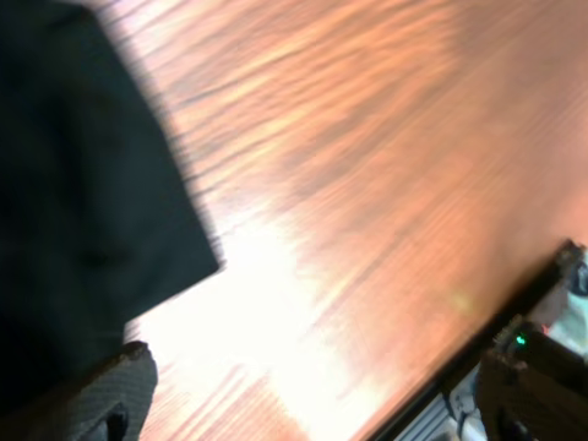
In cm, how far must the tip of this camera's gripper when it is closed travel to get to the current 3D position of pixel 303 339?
20.6

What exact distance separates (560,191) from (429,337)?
211 mm

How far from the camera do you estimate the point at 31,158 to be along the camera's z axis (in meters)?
0.172

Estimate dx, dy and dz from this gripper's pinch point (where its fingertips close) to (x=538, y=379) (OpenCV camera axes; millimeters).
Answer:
(41, -4, -24)

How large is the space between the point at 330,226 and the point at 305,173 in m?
0.044

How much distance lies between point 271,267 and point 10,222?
0.446 ft

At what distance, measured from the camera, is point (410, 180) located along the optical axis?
11.30 inches

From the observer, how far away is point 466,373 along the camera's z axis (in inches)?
16.35

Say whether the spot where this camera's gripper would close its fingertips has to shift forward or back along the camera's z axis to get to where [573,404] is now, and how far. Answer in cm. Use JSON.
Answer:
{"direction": "back", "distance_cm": 3.3}

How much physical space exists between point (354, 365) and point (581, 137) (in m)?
0.322

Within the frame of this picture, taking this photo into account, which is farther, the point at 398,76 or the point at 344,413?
the point at 344,413

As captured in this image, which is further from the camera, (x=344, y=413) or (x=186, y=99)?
(x=344, y=413)

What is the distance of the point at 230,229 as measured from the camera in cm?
23.0

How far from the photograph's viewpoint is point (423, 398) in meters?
0.413

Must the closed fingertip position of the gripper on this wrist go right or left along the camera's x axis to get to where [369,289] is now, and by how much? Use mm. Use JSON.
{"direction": "right", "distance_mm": 55}

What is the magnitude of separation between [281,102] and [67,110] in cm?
10.0

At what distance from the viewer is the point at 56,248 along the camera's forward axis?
7.47 inches

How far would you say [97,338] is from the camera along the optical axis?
214 mm

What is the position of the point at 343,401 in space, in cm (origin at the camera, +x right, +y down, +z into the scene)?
(4.4, 16.0, 34.8)

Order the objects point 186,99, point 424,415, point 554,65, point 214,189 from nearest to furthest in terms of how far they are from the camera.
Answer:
point 186,99, point 214,189, point 554,65, point 424,415

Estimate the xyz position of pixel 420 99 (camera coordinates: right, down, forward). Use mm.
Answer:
(85, -81, 262)

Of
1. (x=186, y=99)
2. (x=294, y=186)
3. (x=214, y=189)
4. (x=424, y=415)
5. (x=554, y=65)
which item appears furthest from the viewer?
(x=424, y=415)

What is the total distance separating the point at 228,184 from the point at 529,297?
0.405 meters

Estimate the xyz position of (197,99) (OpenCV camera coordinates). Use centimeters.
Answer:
(-4.6, -5.8, 19.5)

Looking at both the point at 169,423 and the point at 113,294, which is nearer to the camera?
the point at 113,294

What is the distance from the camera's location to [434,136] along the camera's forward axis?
11.09 inches

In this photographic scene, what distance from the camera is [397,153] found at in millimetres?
271
